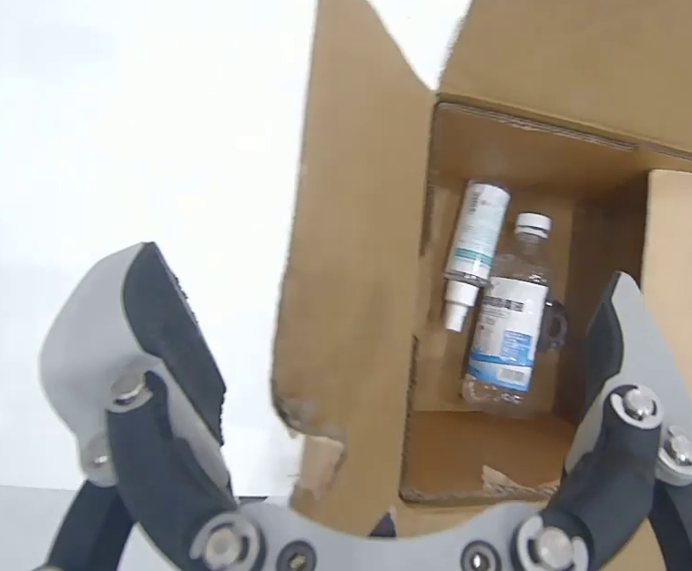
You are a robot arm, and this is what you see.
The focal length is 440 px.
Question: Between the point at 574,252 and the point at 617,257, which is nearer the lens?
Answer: The point at 617,257

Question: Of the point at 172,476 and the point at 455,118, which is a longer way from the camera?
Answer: The point at 455,118

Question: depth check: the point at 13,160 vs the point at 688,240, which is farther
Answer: The point at 13,160

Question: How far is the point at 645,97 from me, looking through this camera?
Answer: 23.0 centimetres

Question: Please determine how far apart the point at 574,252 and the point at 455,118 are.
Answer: 24.5 centimetres

